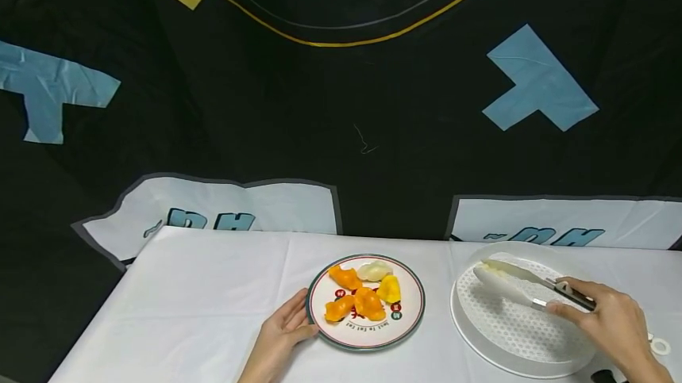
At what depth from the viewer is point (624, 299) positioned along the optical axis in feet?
1.325

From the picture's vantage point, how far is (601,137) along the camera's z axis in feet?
1.583

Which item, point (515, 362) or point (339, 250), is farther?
point (339, 250)

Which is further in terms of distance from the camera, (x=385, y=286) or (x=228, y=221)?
(x=228, y=221)

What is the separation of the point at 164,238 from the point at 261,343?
0.323 meters

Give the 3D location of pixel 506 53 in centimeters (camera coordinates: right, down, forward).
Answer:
(18.4, -17.3, 41.1)

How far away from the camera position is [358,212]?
0.663 metres

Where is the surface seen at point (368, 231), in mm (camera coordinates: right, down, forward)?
(51, 81, 703)

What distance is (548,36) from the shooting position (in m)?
0.389

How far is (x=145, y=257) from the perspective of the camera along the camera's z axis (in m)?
0.697

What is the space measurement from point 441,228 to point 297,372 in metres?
0.331

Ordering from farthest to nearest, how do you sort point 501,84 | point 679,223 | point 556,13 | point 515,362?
1. point 679,223
2. point 515,362
3. point 501,84
4. point 556,13

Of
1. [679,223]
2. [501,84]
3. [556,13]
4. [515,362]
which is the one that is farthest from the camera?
[679,223]

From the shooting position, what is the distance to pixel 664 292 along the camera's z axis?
1.873 ft

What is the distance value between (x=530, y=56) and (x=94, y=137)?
54.9 centimetres

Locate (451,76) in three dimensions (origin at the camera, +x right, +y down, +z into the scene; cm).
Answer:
(12.9, -15.0, 43.8)

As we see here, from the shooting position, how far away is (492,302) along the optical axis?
22.88 inches

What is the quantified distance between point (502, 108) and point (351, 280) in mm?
361

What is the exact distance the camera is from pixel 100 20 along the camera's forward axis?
1.603 feet

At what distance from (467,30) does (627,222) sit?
1.584ft

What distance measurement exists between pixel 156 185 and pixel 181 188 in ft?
0.121

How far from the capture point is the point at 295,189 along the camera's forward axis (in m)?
0.636

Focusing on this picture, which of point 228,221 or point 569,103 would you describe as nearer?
point 569,103
